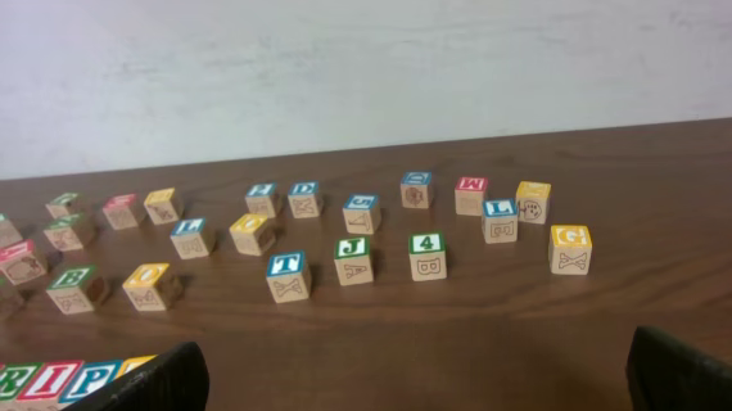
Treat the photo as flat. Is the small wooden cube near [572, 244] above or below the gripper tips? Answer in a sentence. In the photo, the small wooden cube near [572, 244] is above the gripper tips.
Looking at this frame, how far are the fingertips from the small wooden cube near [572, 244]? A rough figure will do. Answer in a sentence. The fingertips are 28 centimeters from the small wooden cube near [572, 244].
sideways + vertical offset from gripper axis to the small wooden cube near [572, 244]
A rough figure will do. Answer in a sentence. The in-plane displacement from the gripper axis to the small wooden cube near [572, 244] amounts to 13 centimeters to the right and 9 centimeters down.
